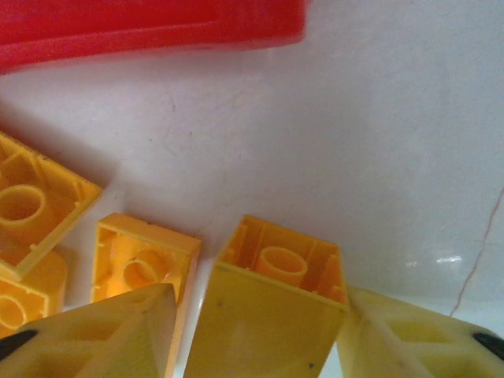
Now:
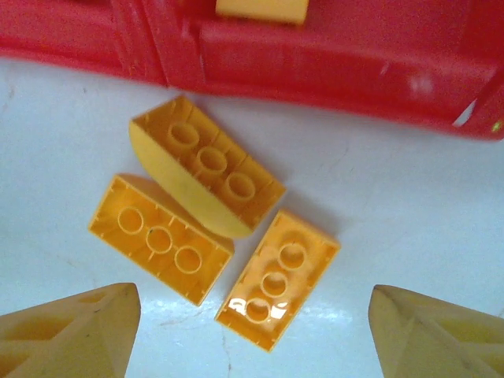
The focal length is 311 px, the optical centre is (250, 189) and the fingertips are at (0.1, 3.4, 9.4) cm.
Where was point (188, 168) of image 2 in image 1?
out of view
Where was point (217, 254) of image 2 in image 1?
[33, 299]
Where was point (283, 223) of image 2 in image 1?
[109, 236]
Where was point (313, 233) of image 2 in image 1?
[153, 241]
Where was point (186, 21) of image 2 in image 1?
out of view
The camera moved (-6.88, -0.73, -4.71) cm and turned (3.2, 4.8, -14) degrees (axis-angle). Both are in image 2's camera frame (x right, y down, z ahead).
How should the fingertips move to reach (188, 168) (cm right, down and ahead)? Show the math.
In image 1: out of view, so can't triangulate
Estimated depth ≈ 12.5 cm
Right of the camera = (x − centre x) × depth ÷ focal length = (188 − 250) × 12.5 ÷ 311 = -2.5 cm
Down from the camera = (y − centre y) × depth ÷ focal length = (168 − 189) × 12.5 ÷ 311 = -0.8 cm
Offset = (right, down, depth) − fingertips = (-2.5, -0.8, 12.5) − (0.1, 3.4, 9.4) = (-2.6, -4.2, 3.1) cm
Between the fingers? no
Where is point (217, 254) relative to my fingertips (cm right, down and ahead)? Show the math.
In image 1: (33, 299)
Lens distortion: small
Without the rotation = (33, 299) rotated by (-3.2, -4.8, 14) degrees = (-37, 263)
Shift in x = -37 − 217 = -254 px
Pixels from centre = -37 − 250 = -287 px
Depth = (focal length × move right − pixels from centre × move ahead) ÷ shift = (311 × (-6.88) − (-287) × (-4.71)) ÷ (-254) = (-2139.68 − 1351.77) ÷ (-254) = -3491.45 ÷ (-254) = 13.7 cm
Right of the camera = (x − centre x) × depth ÷ focal length = (217 − 250) × 13.7 ÷ 311 = -1.5 cm
Down from the camera = (y − centre y) × depth ÷ focal length = (254 − 189) × 13.7 ÷ 311 = 2.9 cm
Offset = (right, down, depth) − fingertips = (-1.5, 2.9, 13.7) − (0.1, 3.4, 9.4) = (-1.6, -0.5, 4.3) cm
Between the fingers? no
